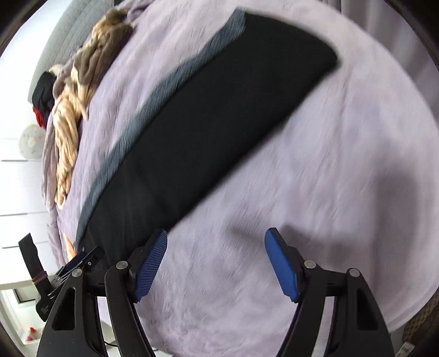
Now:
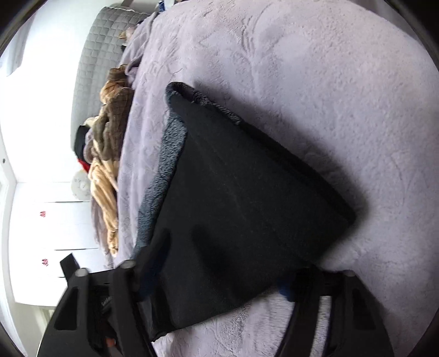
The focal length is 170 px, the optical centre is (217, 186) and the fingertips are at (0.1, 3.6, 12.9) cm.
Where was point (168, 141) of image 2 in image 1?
[221, 33]
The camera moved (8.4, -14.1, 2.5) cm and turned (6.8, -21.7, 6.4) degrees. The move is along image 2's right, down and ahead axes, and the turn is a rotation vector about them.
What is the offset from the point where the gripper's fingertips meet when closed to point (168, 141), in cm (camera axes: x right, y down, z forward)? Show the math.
In image 1: (221, 33)
Lens distortion: large, but it has little effect on this depth
Corrected for the turn = (221, 33) rotated by (-6.8, 21.7, -6.4) degrees = (269, 55)
Shift in x = 269 − 168 = 101 px
Pixels from centre = 269 − 217 = 52 px
Depth = (focal length × move right − pixels from centre × move ahead) / shift = (170 × 8.4 − 52 × 2.5) / 101 = (1428 − 130) / 101 = 1298 / 101 = 12.9 cm
Right of the camera ≈ -4.0 cm
Down from the camera ≈ -3.6 cm
From the fingertips = (right, down, depth) − fingertips = (-4.0, -3.6, 12.9) − (0.1, 3.6, 12.9) = (-4.1, -7.2, 0.0) cm
Between the fingers? no
